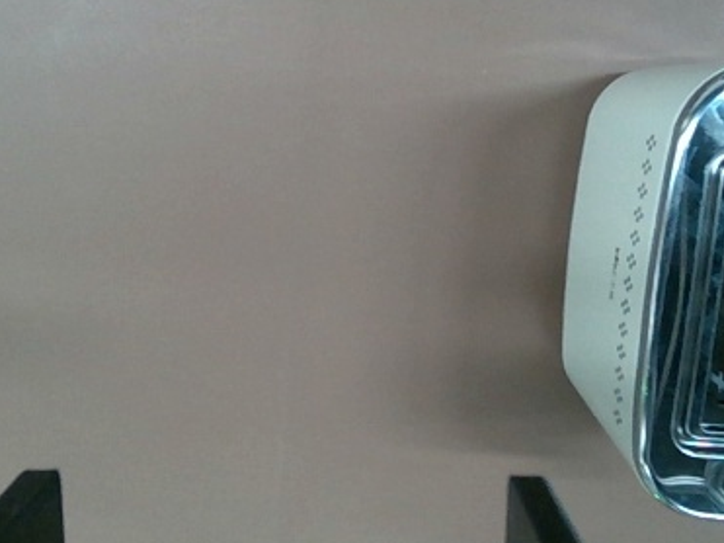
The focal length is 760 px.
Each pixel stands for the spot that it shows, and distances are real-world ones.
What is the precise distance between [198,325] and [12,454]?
7.44 inches

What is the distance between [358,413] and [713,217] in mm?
313

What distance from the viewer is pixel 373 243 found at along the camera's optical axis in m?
0.570

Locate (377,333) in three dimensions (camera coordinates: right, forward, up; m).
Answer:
(0.012, 0.586, -0.046)

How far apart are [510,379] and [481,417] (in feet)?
0.123

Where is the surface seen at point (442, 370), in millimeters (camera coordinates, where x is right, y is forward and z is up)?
(61, 593, -75)

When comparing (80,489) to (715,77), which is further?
(80,489)

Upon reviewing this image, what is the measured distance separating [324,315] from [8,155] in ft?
0.878

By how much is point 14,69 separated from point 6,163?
0.231 feet

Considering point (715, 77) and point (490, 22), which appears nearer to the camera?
point (715, 77)

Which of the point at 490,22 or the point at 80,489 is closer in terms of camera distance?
the point at 490,22

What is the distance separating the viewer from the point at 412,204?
56.3 centimetres

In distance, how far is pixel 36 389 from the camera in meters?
0.597

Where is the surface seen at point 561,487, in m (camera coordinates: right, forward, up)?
(0.157, 0.616, -0.170)

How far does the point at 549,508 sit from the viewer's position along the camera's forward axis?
5.37 inches

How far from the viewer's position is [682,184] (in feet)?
1.257

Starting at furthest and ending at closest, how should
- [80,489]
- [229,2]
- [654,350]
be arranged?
[80,489] → [229,2] → [654,350]

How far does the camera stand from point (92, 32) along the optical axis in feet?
1.750

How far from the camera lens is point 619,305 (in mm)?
449

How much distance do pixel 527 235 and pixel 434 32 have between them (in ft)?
0.542

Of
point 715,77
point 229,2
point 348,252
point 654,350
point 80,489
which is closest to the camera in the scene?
point 715,77

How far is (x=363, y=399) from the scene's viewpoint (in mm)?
599

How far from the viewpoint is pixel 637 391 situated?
42.0 centimetres
